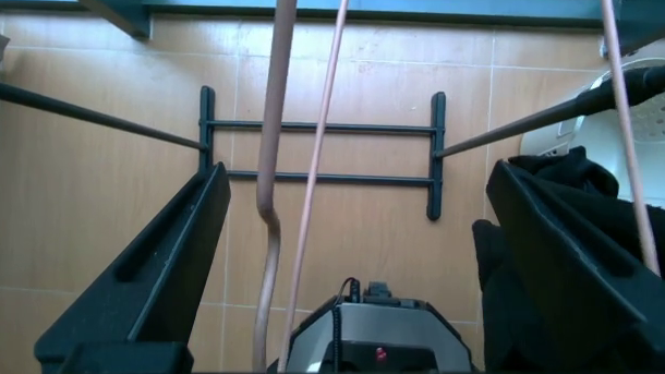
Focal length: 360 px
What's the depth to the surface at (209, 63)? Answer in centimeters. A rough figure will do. about 113 cm
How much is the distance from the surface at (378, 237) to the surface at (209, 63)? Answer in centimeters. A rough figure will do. about 77 cm
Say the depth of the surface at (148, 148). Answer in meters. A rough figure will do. about 1.15 m
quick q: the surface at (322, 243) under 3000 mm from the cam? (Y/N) Y
